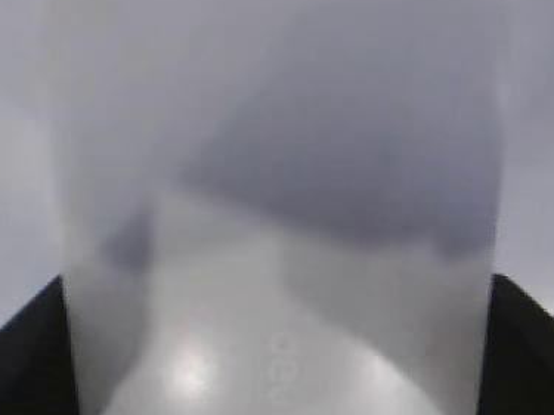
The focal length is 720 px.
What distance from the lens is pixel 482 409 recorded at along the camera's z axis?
10.9 centimetres

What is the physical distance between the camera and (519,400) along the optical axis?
0.310ft

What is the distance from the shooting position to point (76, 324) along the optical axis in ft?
0.34

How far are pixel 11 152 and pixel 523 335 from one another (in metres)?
0.16

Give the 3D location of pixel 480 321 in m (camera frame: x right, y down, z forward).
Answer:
(0.030, 0.017, 0.107)

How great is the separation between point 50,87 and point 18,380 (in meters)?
0.13

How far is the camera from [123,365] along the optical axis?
108mm

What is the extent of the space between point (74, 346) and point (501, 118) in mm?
144

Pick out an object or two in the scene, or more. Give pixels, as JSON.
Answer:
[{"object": "eraser", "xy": [277, 176]}]

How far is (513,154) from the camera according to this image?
0.21m

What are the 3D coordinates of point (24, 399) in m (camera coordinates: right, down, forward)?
(-0.030, 0.022, 0.087)

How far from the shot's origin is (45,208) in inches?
8.62

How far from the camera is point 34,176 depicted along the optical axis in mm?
215

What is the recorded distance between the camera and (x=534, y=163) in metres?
0.21
